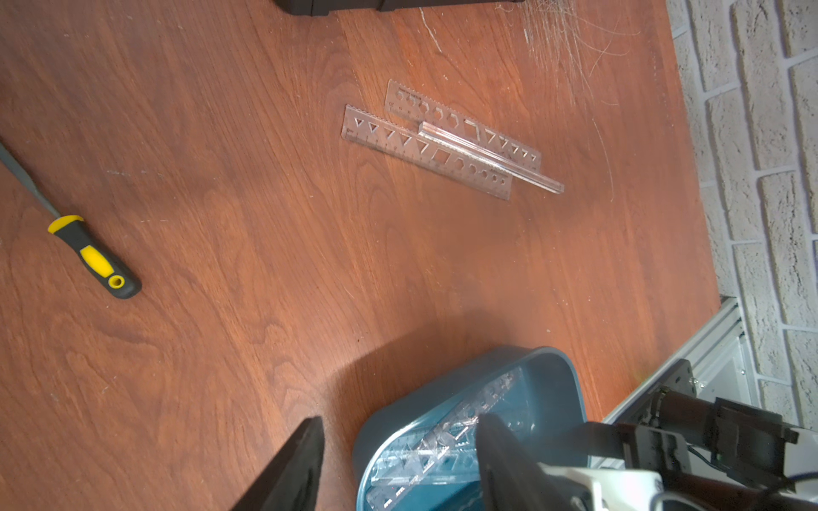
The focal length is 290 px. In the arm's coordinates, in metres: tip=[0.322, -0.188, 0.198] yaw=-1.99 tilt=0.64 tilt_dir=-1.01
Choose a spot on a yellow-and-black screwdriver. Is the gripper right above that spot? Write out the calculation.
Yellow-and-black screwdriver: pixel (94, 259)
Going straight down, the gripper lands at: (327, 327)
Offset right in the image ~ -0.157 m
Offset up in the image ~ 0.057 m
Image right, in the arm's axes = (cos(yaw), sin(yaw)) = (cos(-1.99), sin(-1.99)) = (-0.407, -0.913)
Image up, in the arm's axes = (-sin(yaw), cos(yaw)) = (0.913, -0.407)
Move = offset right * image right + offset up * image up = -0.157 * (-0.407, -0.913) + 0.057 * (0.913, -0.407) = (0.116, 0.120) m
Target = tip + move = (0.322, -0.188) + (0.116, 0.120) = (0.438, -0.068) m
Length of the move = sqrt(0.116**2 + 0.120**2) = 0.167 m
Lined up (within 0.02 m)? 0.167 >= 0.02, so no
